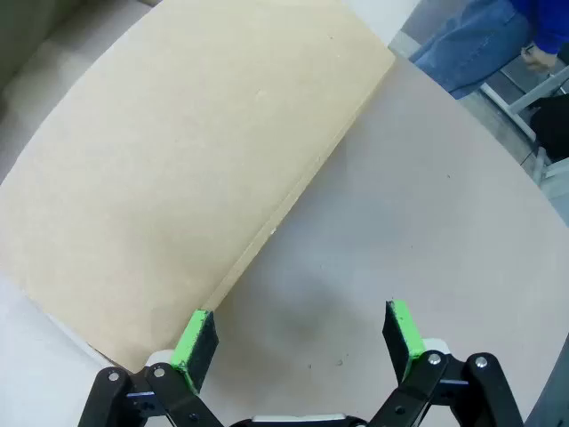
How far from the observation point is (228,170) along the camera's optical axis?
14.5cm

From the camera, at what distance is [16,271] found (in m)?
0.111

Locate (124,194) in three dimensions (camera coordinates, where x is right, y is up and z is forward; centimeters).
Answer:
(-7.0, 1.2, 12.9)

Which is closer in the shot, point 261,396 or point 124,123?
point 124,123

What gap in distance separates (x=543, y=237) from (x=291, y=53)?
0.367 metres

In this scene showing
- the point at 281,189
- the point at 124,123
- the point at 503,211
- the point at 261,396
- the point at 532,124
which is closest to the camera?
the point at 124,123

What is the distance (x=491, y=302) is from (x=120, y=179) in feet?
1.119

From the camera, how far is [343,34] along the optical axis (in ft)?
0.531

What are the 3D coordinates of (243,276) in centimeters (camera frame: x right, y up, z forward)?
(-3.4, -4.4, 25.3)

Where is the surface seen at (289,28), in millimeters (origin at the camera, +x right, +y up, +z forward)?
(2, 103, 150)

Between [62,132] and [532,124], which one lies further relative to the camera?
[532,124]

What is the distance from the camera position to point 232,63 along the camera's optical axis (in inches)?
5.58

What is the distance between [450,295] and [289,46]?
25.6cm

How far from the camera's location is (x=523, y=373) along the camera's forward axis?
0.901 feet

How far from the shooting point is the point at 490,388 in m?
0.073

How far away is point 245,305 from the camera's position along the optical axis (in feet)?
0.819

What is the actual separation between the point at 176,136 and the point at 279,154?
50 mm

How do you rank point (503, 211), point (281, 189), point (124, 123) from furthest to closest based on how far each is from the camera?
point (503, 211)
point (281, 189)
point (124, 123)

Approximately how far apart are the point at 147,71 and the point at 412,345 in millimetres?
159

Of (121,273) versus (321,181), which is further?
(321,181)

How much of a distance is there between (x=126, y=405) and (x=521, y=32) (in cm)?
85.5

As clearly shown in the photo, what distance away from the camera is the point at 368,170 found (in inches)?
11.06

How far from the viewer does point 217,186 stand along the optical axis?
14.4 centimetres
